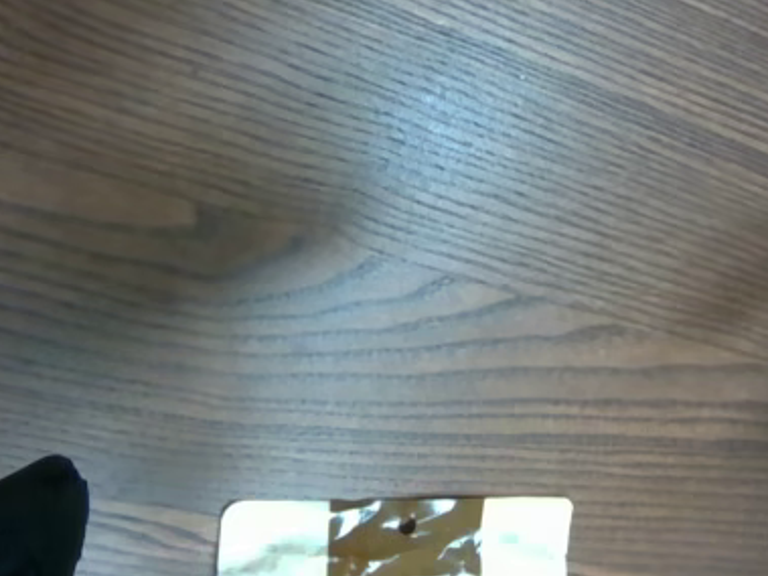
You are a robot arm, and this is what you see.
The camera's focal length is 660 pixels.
What depth does the camera see the packet at?
I'd estimate 0.293 meters.
Lateral offset direction of the packet relative to the TCP: left or right?
Left, that's it.
